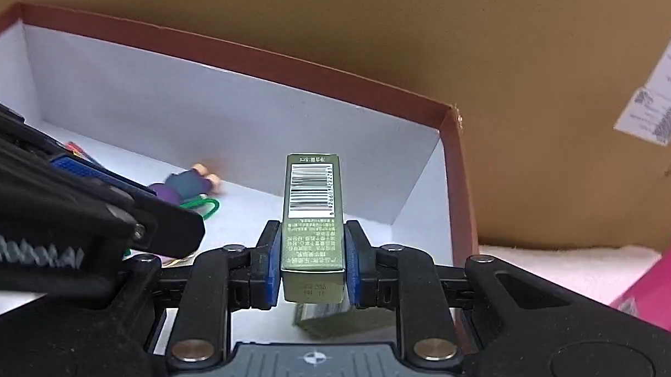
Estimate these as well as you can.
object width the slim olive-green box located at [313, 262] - 1.9 cm
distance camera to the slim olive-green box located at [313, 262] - 11.9 cm
